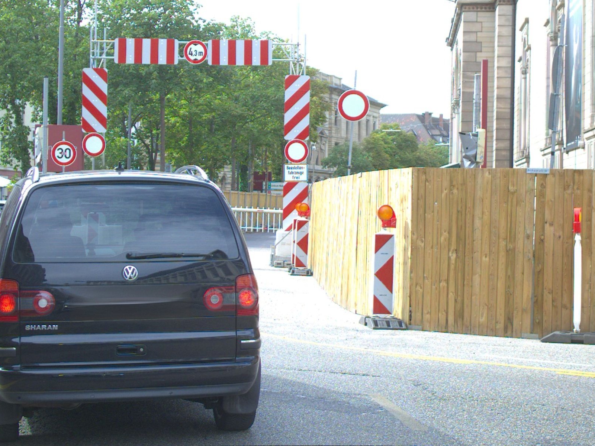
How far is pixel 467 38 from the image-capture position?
57.2 m

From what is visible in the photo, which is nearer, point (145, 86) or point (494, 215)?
point (494, 215)

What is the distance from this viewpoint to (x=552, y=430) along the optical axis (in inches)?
346

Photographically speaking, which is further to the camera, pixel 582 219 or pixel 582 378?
pixel 582 219

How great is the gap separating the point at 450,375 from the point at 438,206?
455 centimetres

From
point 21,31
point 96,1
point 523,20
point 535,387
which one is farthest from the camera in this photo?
point 96,1

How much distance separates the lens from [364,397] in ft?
32.9

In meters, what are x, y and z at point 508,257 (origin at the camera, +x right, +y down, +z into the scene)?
(2.51, 0.41, 15.17)

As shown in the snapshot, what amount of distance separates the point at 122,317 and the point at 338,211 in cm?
1630

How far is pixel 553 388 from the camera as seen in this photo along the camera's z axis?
1076cm

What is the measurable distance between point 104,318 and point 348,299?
12.8 m

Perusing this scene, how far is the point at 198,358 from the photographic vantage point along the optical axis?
7374 millimetres

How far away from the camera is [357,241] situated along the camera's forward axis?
19334 mm

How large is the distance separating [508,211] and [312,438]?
24.2ft

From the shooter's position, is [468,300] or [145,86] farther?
[145,86]

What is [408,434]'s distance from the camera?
8.50 m

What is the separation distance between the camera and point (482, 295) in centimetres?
1531

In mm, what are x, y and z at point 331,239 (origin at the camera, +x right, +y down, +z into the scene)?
(662, 319, 25196)

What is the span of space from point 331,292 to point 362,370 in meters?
10.6

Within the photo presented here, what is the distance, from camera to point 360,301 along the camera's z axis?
1881cm

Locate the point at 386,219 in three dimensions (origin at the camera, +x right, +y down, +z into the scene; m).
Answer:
(1.21, -0.04, 17.23)

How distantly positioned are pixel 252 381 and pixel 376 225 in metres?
10.4

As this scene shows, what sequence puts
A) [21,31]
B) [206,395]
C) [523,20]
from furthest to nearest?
[523,20], [21,31], [206,395]
